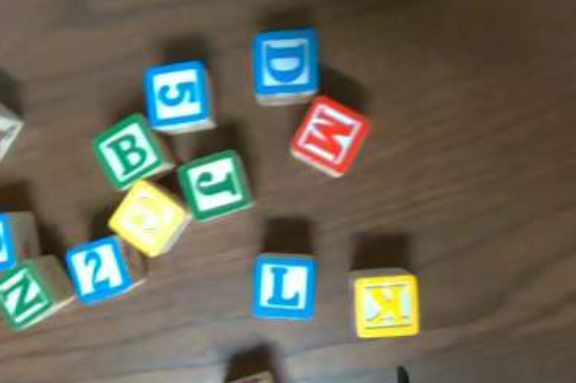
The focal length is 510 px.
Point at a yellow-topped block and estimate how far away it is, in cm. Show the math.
Pixel: (150, 218)
Edge pixels: (124, 200), (177, 237)
Span in pixels = √((177 - 124)² + (237 - 200)²) = 65 px
Physical span ≈ 3.3 cm
Depth = focal length · physical span / span in pixels = 510 · 3.3 / 65 = 25.9 cm
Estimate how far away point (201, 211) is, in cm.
26.2
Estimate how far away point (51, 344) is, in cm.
31.0
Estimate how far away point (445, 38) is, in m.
0.271
